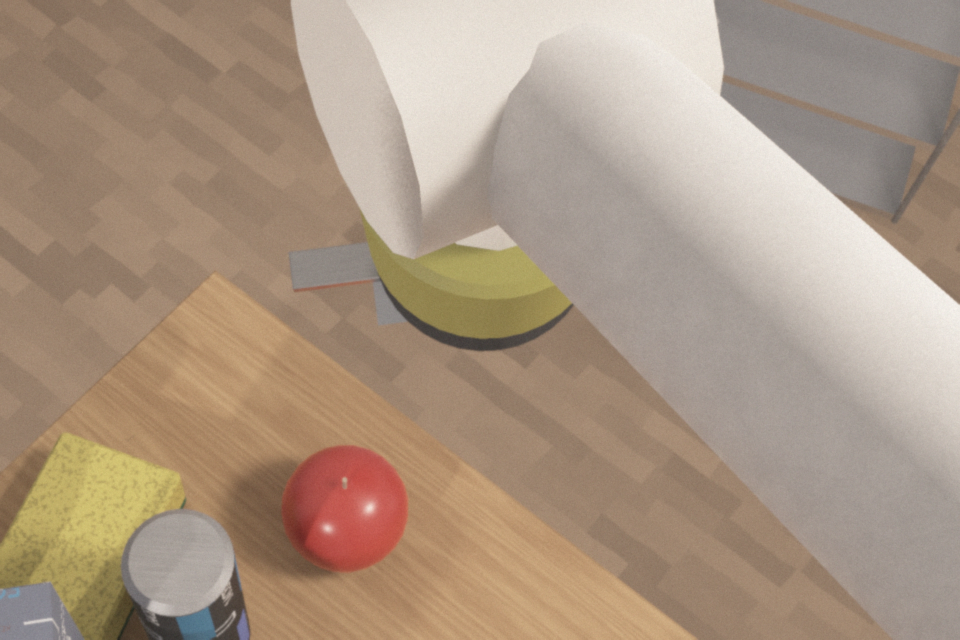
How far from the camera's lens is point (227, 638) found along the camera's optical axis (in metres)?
0.741

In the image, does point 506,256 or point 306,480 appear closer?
point 506,256

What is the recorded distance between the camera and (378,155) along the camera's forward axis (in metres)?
0.281

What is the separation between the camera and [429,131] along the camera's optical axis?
0.853ft

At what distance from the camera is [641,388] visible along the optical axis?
1789 mm

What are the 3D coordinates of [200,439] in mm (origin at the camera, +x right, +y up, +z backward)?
(-166, -71, -859)

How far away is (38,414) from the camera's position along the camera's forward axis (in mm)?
1711

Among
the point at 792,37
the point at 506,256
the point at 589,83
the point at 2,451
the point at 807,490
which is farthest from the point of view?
the point at 792,37

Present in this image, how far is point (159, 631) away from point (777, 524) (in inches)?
44.78

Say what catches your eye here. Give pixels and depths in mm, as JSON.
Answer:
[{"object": "can", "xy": [185, 578], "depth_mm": 680}]

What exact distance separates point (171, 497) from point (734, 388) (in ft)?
2.011

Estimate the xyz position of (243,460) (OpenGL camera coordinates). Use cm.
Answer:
(-14.0, -8.3, -85.5)

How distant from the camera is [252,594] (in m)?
0.817

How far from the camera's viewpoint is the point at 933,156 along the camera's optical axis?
179.9 cm

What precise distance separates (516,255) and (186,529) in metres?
0.383

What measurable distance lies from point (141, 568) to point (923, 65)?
4.732ft

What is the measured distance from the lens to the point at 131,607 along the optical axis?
799 mm

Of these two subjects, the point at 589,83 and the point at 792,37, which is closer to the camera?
the point at 589,83
